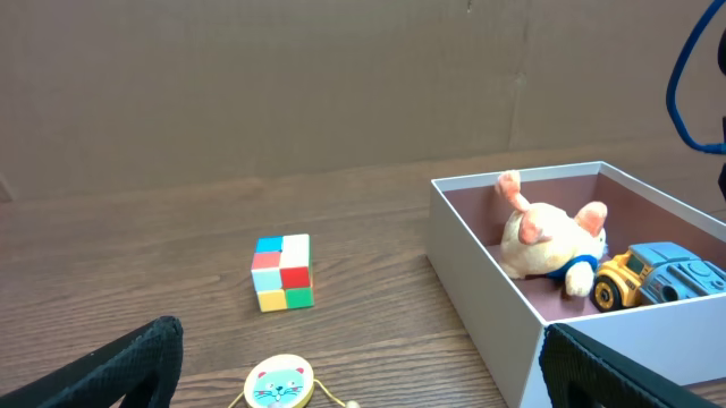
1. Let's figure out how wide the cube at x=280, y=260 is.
2.0 inches
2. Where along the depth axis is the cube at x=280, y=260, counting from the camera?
12.7 inches
